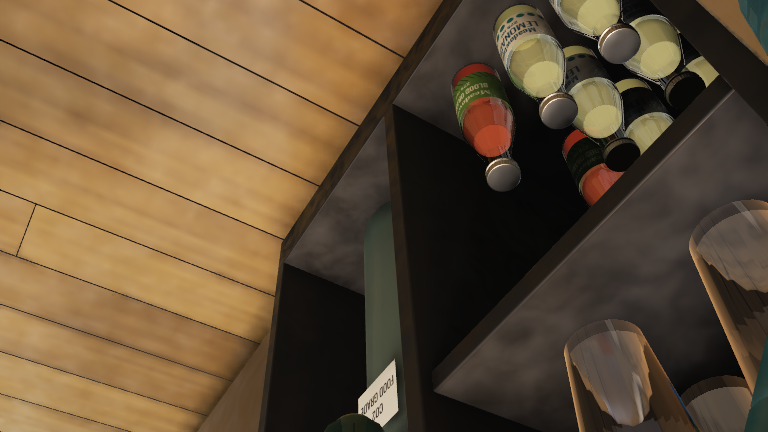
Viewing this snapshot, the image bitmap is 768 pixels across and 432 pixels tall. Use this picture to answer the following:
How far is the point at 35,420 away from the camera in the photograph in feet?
4.016

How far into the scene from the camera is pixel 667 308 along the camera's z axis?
437 millimetres

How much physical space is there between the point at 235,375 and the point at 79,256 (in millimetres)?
331

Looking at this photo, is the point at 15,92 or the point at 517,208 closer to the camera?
the point at 517,208

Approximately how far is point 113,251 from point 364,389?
0.425 metres

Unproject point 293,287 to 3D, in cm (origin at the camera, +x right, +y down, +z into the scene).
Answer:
(-11.9, 9.4, 91.4)

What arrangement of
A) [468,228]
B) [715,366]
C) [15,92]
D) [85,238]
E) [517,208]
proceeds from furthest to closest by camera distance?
[85,238] > [15,92] > [517,208] > [468,228] > [715,366]

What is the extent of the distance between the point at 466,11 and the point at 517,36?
0.086 metres

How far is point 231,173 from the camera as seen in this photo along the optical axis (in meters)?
0.922

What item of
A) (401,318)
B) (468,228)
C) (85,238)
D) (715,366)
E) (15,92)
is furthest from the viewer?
(85,238)

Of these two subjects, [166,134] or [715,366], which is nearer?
[715,366]

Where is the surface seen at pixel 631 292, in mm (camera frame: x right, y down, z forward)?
(152, 47, 427)

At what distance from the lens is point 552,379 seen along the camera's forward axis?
18.72 inches

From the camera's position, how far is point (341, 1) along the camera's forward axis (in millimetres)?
785

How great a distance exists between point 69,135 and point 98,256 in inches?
7.97

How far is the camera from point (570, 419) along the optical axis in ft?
1.654

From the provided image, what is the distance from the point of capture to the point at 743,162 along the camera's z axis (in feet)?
1.216

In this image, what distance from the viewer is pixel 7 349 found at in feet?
3.646

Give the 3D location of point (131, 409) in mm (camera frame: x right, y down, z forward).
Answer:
(-443, 339, 1215)

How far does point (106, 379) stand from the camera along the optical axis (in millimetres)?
1164

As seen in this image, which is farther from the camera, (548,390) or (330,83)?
(330,83)

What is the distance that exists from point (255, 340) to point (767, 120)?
931 mm

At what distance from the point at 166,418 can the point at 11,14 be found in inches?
29.26
